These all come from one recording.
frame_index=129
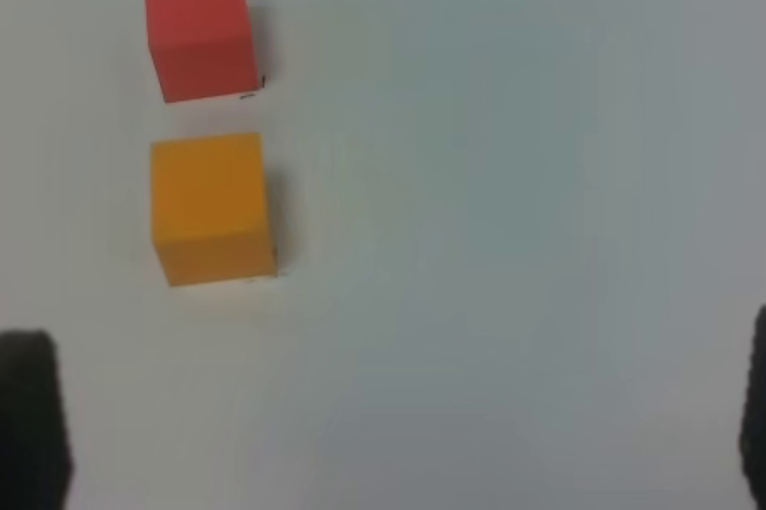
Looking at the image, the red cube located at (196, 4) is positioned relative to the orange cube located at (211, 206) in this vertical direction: up.
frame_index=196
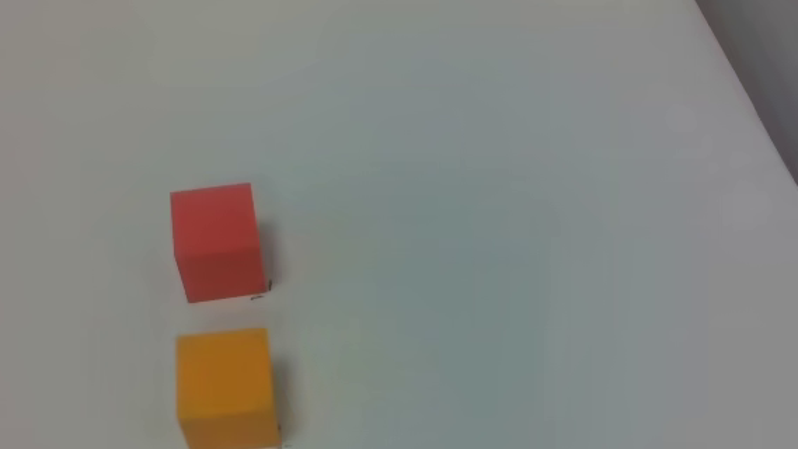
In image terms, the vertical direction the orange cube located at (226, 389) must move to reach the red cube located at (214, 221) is up.
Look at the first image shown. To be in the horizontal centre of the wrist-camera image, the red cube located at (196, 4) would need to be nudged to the right.
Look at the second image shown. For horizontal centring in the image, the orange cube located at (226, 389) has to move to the right.
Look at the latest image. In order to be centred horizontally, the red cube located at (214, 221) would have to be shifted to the right.
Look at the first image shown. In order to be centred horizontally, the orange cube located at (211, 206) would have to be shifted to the right.
